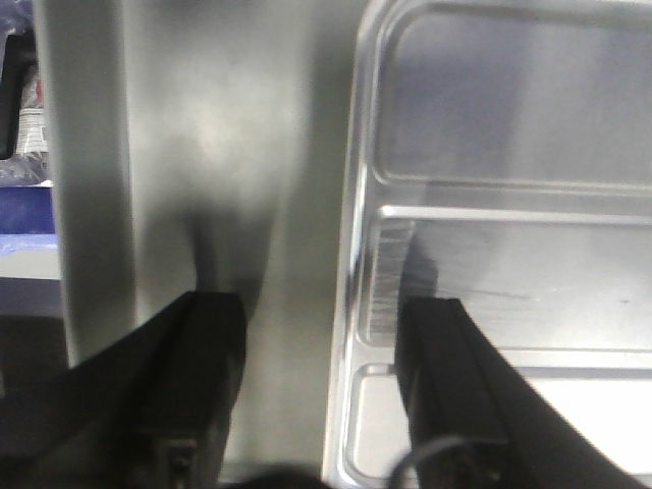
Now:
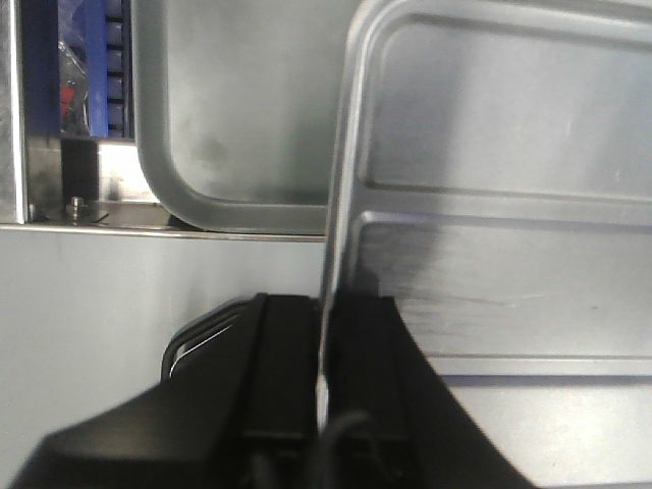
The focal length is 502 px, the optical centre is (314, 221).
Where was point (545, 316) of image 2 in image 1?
[567, 310]
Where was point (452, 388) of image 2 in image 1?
hidden
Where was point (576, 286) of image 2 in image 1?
[604, 282]
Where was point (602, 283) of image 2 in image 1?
[635, 280]
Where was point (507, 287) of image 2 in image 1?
[527, 280]
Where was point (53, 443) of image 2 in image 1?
on the gripper
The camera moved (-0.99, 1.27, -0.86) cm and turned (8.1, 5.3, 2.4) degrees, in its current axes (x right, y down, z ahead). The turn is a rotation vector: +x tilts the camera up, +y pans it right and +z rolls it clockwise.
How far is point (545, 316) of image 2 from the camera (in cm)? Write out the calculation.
Match in image 1: (567, 310)
Lens distortion: small
Corrected for the turn = (567, 310) rotated by (-8.1, -5.3, -2.4) degrees = (523, 370)
Parallax in y = 370 - 316 = 54 px
Pixels from centre = 370 - 221 = 149 px
Depth = (focal length * move down - pixels from centre * move ahead) / parallax = (502 * 1.27 - 149 * (-0.86)) / 54 = (637.54 - (-128.14)) / 54 = 765.68 / 54 = 14.2 cm
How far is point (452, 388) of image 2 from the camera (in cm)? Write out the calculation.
Match in image 1: hidden, so can't triangulate
Estimated depth: about 14.5 cm
